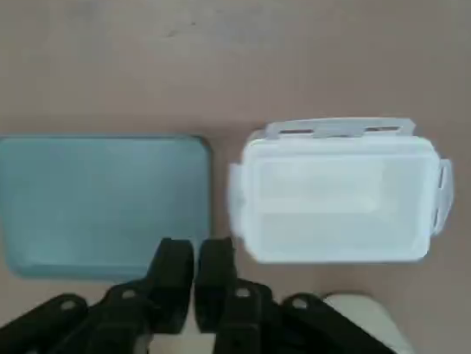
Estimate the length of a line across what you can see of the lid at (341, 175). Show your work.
Actual span ≈ 17.2 cm
Opposite edges: (341, 119), (341, 261)
Apparent span = 261 − 119 = 142 px
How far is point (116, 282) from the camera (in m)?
0.565
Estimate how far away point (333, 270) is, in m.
0.546
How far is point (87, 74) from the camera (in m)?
0.494
